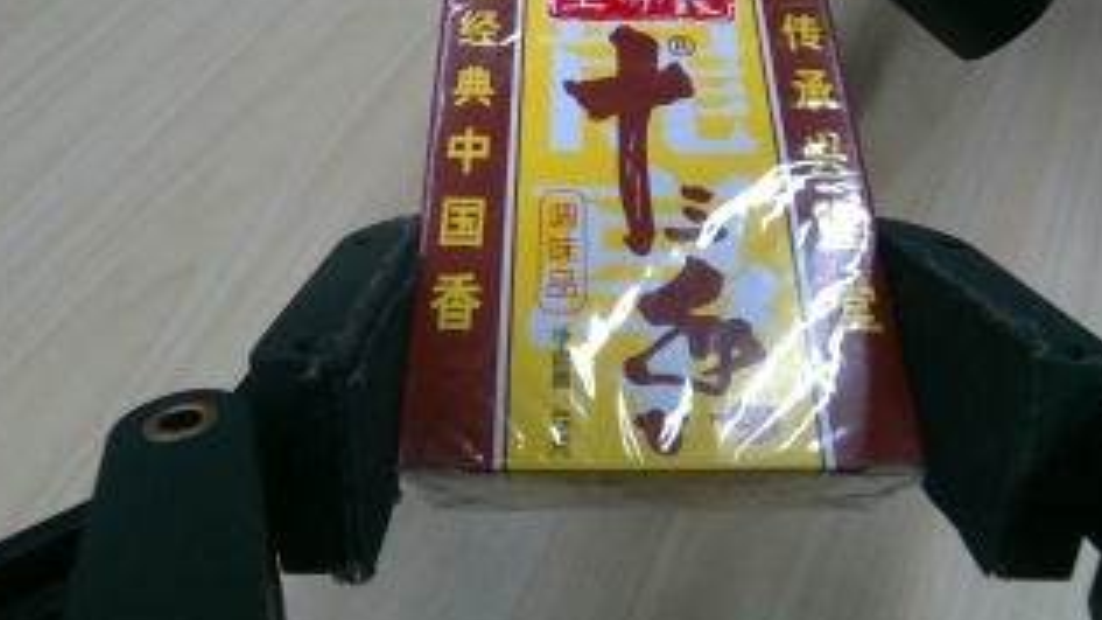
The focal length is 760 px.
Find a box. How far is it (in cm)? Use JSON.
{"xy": [655, 341], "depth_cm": 7.9}
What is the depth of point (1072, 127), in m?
0.198
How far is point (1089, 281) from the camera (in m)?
0.174
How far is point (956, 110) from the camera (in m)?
0.207
